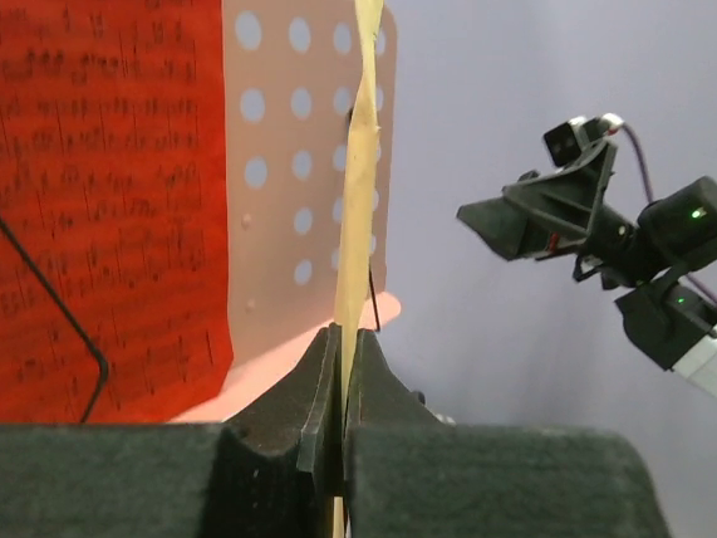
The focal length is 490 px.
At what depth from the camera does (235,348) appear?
0.36 metres

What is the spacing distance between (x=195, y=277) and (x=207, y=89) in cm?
11.0

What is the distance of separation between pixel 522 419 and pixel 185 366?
773 millimetres

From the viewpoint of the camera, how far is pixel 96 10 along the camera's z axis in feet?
0.74

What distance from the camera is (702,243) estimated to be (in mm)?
406

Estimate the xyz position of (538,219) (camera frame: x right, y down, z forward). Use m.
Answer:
(0.149, -0.041, 0.405)

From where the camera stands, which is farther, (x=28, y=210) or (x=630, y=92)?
(x=630, y=92)

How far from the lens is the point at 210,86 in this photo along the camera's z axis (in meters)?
0.28

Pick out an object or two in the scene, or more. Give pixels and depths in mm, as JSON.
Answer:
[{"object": "yellow sheet", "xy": [361, 159], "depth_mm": 127}]

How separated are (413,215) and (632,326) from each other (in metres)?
0.55

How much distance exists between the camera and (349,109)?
391 mm

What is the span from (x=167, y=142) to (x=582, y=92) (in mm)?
634

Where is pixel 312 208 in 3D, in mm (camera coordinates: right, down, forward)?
(-36, -47, 386)

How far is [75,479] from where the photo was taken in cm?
3.2

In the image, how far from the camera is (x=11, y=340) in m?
0.23

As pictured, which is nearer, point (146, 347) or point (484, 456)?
point (484, 456)

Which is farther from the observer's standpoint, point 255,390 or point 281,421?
point 255,390

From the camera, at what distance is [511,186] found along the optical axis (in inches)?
15.87
